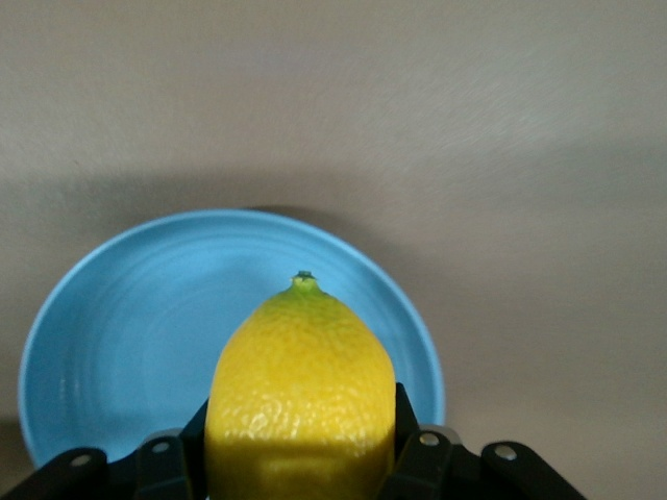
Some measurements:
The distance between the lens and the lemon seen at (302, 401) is 4.1 in.
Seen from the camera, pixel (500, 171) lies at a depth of 7.9 in.
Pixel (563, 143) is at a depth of 7.8 in.
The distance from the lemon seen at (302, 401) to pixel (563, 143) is 7.0 in.
